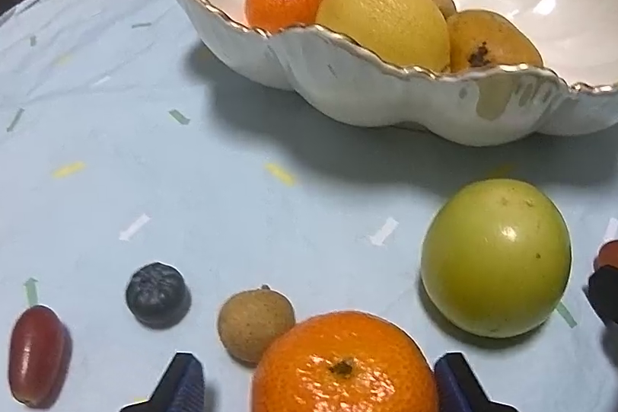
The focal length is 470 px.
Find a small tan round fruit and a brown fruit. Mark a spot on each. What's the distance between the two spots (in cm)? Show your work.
Small tan round fruit: pixel (253, 317), depth ≈ 13.1 cm
Brown fruit: pixel (485, 39), depth ≈ 18.1 cm
Gap in the image plane ≈ 14.3 cm
Depth gap = 18.1 − 13.1 = 5.0 cm
Straight-line distance = √(gap in the image plane² + depth gap²) = √(14.3² + 5.0²) = 15.1 cm
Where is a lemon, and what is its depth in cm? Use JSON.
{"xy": [392, 17], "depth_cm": 17.3}
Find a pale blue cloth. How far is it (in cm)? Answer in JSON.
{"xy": [87, 114], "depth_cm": 21.8}
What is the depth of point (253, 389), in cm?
11.0
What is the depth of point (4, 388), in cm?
12.9
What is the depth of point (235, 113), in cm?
21.7
